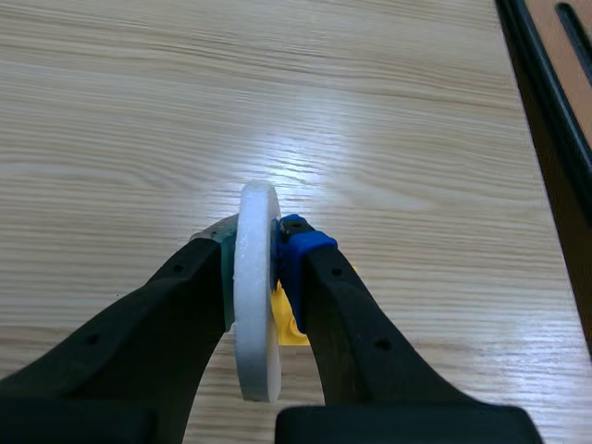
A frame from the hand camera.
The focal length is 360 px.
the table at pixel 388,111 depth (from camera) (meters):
0.264
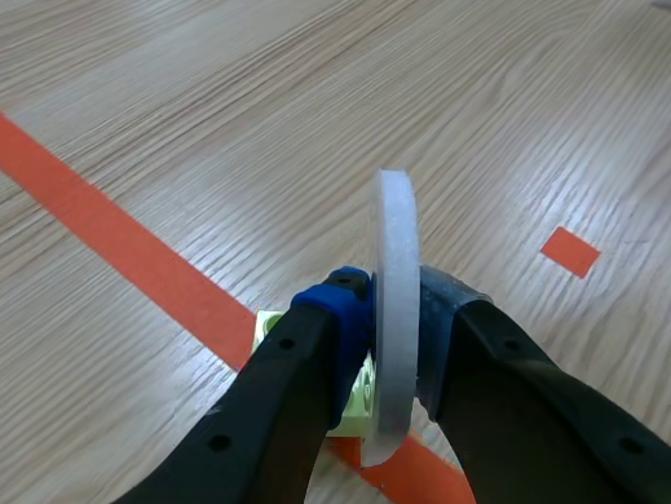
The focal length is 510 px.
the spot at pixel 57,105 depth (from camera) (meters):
0.227
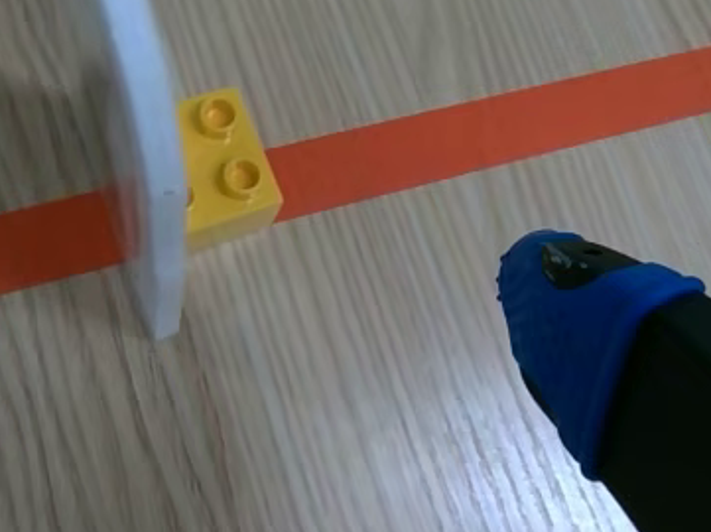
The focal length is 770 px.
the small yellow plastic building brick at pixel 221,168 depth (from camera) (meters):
0.181
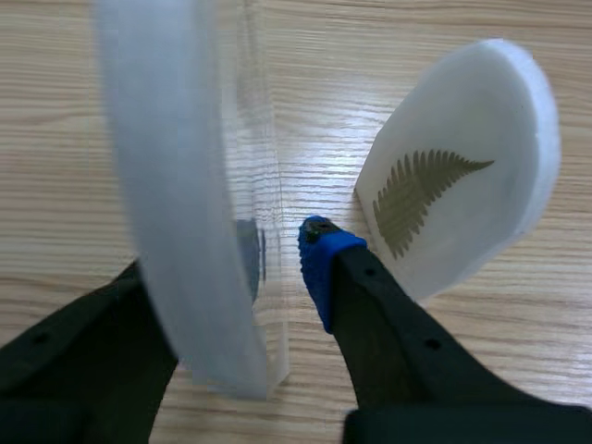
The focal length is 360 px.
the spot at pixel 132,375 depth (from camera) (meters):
0.080
